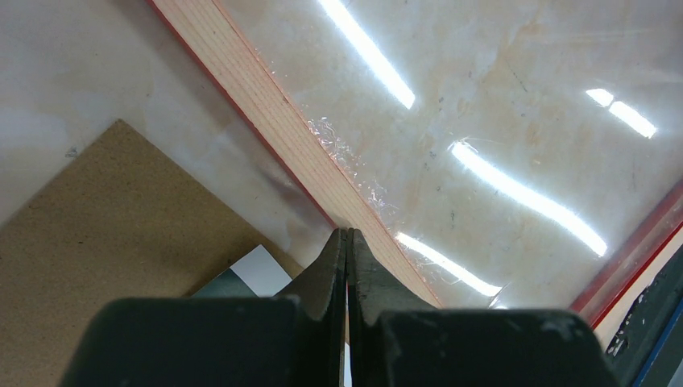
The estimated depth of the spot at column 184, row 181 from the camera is 13.7cm.
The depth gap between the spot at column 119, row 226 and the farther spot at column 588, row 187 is 11.2cm.
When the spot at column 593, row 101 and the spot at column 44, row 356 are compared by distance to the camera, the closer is the spot at column 44, row 356.
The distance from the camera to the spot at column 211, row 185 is 14.3cm.
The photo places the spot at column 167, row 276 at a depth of 14.1cm.
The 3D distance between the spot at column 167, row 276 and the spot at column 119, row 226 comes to 2.7cm.
